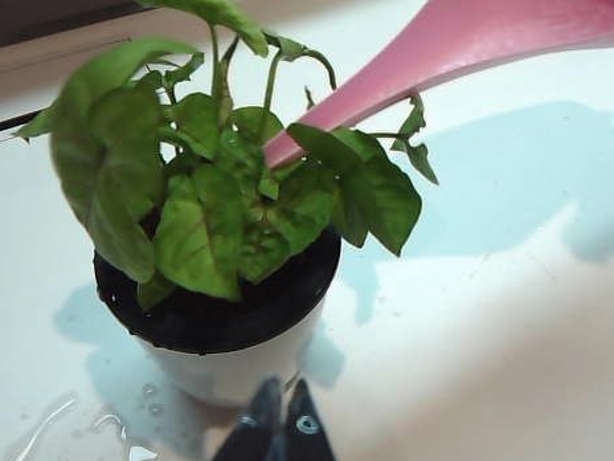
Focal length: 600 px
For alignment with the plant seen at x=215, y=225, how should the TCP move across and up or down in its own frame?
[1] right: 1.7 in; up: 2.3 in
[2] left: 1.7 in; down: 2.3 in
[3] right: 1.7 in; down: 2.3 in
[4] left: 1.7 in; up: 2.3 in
[2] left: 1.7 in; down: 2.3 in
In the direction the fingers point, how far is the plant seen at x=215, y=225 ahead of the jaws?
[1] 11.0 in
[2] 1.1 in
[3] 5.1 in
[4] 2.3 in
[3] 5.1 in
